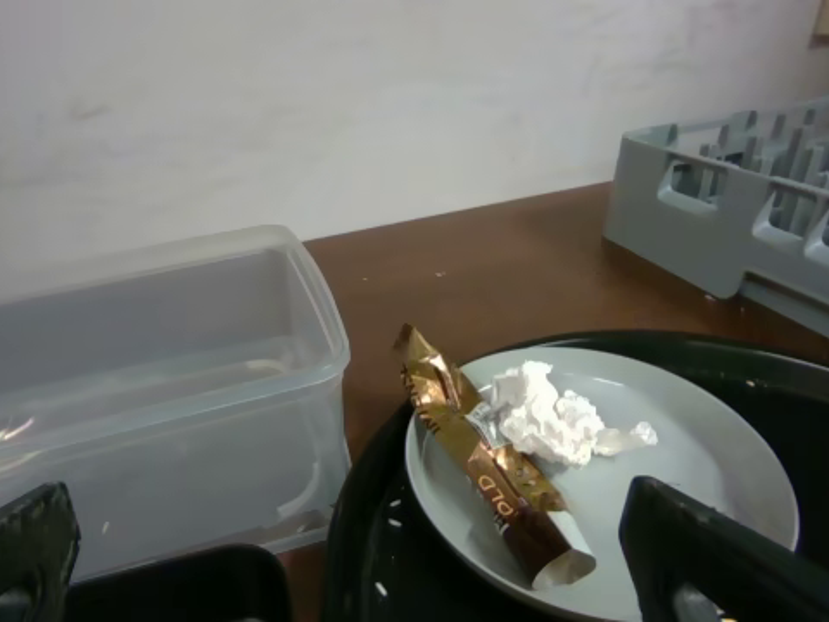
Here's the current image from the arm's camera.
Question: does the gripper need to shift right to line up with the wrapper at 534,520
True or false?
Answer: True.

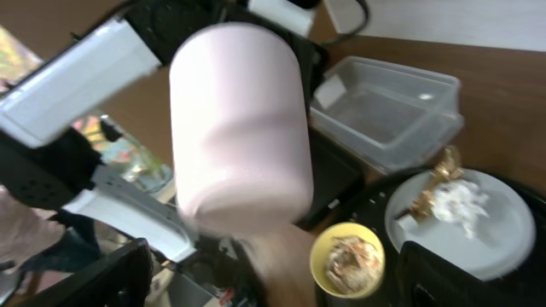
Question: does the gripper need to shift right to line up with the plate at 488,255
True or false?
Answer: True.

